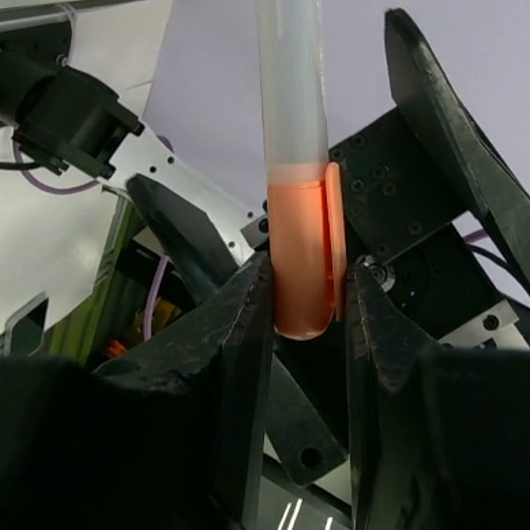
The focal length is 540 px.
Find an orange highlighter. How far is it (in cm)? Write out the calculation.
Position in the image: (307, 217)
Opposite edges: (263, 108), (324, 104)
Span in the image = sqrt((324 - 263)^2 + (108 - 104)^2) = 61 px
Actual span ≈ 1.5 cm
Distance from the camera = focal length * actual span / span in the image = 540 * 1.5 / 61 = 13.3 cm
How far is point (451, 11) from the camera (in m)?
0.621
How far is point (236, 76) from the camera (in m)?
0.738
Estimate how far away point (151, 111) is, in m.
0.806
